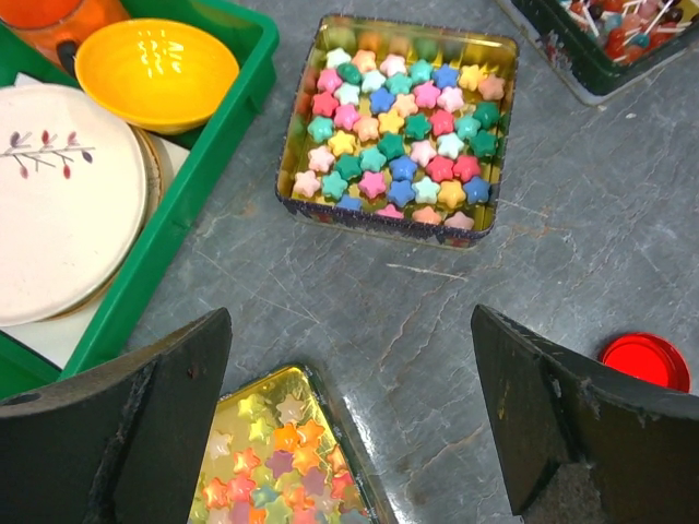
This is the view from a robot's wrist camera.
(1) distance camera point <554, 60>
A rough figure will do.
Solution: 38 centimetres
(2) Not the pixel distance, the real one: how far is point <554, 60> from point <142, 212>? A rough figure will do.
Solution: 38 centimetres
(3) Quick check: how far is point <256, 263> from point <326, 233>? A rough figure will do.
Solution: 7 centimetres
(4) What is the distance between the camera and point <142, 212>? A rough figure will do.
Solution: 34 centimetres
(5) Would you say point <103, 310> lies more than 20 centimetres from where the camera is? (yes/no)
Solution: yes
